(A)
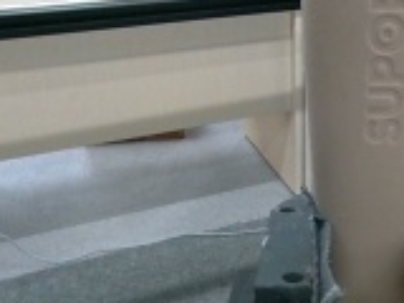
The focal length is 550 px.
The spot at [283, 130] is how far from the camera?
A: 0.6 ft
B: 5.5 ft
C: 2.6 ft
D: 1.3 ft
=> B
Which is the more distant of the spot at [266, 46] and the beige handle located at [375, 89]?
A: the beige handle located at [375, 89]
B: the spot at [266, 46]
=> B
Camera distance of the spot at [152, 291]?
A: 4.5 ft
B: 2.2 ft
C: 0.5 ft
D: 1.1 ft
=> A
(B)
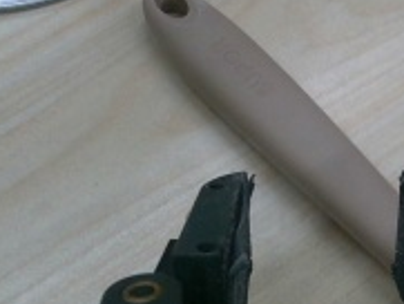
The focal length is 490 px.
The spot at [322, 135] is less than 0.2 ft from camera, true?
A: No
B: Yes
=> A
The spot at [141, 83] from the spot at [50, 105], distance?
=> 0.1 ft
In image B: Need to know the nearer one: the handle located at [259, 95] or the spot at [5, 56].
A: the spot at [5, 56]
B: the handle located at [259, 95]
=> B
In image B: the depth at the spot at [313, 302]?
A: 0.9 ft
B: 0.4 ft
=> B
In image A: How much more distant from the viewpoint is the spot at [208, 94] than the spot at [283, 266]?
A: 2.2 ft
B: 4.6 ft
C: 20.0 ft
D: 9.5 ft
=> B
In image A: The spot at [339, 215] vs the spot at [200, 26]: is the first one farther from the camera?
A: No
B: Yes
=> A
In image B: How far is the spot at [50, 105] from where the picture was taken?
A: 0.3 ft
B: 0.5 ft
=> B
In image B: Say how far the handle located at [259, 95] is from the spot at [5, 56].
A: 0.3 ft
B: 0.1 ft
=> A
